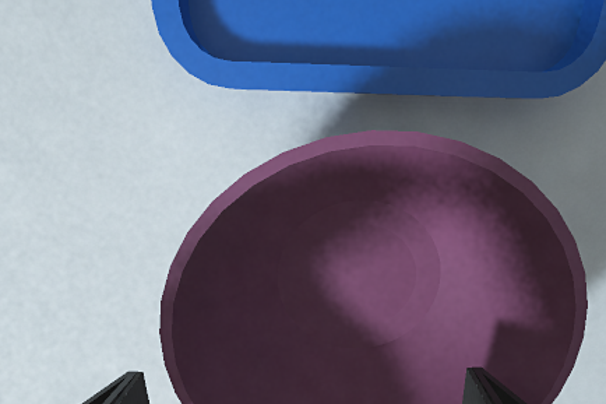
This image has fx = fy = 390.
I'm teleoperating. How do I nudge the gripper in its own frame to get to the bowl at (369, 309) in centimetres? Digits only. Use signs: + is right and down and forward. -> +2.3, -1.1, +3.2
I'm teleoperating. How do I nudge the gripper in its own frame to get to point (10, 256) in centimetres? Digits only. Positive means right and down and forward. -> -10.7, -3.3, +3.1
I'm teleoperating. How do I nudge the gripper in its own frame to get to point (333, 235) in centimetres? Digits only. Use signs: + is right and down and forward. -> +0.9, -4.1, +3.0
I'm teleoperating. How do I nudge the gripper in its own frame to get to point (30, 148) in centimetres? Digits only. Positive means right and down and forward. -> -8.9, -7.1, +3.0
